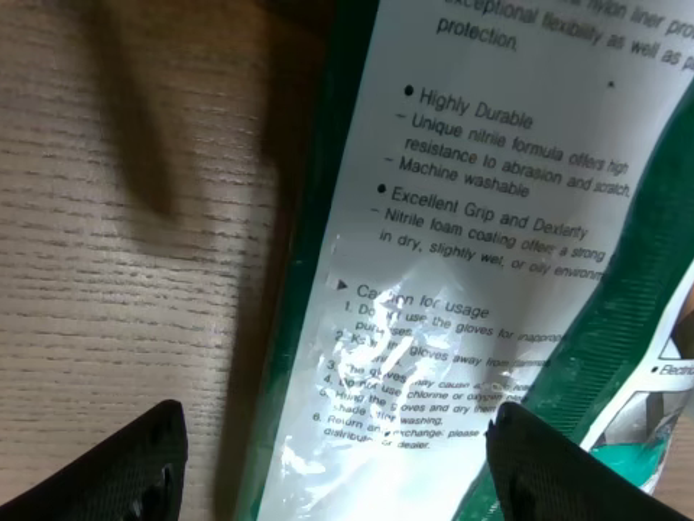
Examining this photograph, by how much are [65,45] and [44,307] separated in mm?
65

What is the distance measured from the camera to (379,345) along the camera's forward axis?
0.292 feet

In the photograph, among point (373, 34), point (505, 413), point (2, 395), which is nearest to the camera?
point (373, 34)

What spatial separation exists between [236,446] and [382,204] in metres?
0.115

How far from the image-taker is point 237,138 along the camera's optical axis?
4.28 inches

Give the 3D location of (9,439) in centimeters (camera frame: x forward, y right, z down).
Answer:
(13.7, -10.1, 5.4)

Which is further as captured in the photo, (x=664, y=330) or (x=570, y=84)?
(x=664, y=330)

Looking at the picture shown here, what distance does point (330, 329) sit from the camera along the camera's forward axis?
0.287 feet

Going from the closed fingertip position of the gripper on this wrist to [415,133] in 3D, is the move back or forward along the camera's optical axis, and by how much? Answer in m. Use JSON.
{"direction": "back", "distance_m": 0.023}

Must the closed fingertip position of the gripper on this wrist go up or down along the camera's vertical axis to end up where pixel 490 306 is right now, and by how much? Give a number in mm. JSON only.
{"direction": "up", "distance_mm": 26}

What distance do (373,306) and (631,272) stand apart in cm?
4.8

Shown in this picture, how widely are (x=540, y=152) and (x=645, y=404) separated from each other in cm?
7.0

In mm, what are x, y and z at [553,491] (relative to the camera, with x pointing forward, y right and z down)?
(69, 30, 34)

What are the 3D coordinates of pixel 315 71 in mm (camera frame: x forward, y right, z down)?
(105, -7, -42)

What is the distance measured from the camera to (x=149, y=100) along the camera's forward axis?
101mm

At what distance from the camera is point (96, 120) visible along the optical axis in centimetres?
10.1

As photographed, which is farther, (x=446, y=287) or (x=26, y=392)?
(x=26, y=392)

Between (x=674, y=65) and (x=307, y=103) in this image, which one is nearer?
(x=674, y=65)

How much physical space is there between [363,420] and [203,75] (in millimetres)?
81

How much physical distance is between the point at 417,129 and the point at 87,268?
91mm

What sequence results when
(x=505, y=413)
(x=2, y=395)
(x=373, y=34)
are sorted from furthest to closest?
(x=2, y=395) → (x=505, y=413) → (x=373, y=34)

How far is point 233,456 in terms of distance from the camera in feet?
0.518

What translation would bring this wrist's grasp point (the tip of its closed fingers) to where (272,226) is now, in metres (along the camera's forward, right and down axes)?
(0.026, -0.016, -0.043)

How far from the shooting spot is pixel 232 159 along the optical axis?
4.36 inches

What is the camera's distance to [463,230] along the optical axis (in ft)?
0.257

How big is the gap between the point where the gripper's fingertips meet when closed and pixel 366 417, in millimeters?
8

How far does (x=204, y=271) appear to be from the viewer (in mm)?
123
